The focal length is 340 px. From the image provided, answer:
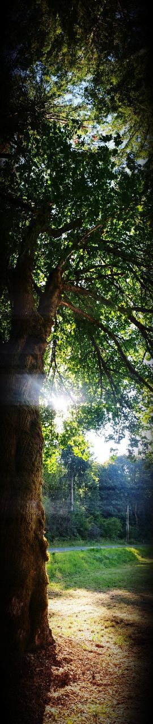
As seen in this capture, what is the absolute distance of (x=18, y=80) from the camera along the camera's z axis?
548 centimetres

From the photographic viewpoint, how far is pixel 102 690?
400 cm

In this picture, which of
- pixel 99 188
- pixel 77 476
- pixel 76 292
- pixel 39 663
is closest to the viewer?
pixel 39 663

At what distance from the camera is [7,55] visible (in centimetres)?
501

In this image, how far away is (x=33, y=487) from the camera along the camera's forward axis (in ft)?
16.3

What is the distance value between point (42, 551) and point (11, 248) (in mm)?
4985

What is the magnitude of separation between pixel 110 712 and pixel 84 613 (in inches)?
181

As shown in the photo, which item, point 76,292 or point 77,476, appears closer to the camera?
point 76,292

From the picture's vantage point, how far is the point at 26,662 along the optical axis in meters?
3.97

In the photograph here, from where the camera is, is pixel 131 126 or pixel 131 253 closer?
pixel 131 126

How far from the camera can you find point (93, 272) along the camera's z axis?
27.4ft

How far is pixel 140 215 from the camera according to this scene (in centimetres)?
628

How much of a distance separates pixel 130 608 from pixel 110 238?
8.81 meters

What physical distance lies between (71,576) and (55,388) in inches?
394

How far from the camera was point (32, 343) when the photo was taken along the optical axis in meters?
5.85

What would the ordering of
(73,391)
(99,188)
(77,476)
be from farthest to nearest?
(77,476) > (73,391) > (99,188)

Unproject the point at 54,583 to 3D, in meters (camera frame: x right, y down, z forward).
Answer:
(-0.85, 8.40, 12.97)

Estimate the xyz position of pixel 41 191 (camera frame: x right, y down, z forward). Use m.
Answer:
(-0.62, -2.98, 5.98)

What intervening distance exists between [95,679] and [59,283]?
242 inches

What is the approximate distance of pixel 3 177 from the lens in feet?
19.6

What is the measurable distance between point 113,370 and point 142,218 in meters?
3.43

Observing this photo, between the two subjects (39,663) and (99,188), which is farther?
(99,188)

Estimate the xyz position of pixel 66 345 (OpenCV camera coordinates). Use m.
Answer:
(-0.29, -0.49, 10.01)
